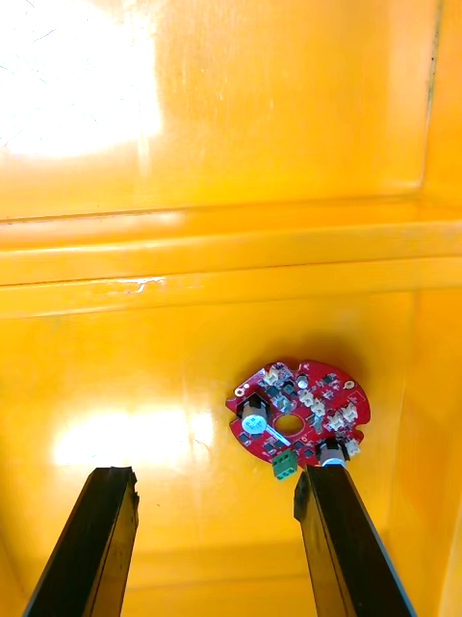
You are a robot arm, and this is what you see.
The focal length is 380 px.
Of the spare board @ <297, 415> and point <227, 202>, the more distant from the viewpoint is the spare board @ <297, 415>.
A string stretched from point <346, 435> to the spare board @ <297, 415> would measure 4 centimetres.
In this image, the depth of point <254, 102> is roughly 19 centimetres.
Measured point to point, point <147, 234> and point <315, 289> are 8 centimetres apart.
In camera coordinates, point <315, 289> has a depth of 16 centimetres.
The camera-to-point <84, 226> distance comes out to 19 centimetres.
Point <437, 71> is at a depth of 19 centimetres.
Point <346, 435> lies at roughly 25 centimetres from the camera.
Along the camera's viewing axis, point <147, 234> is 16 centimetres out.
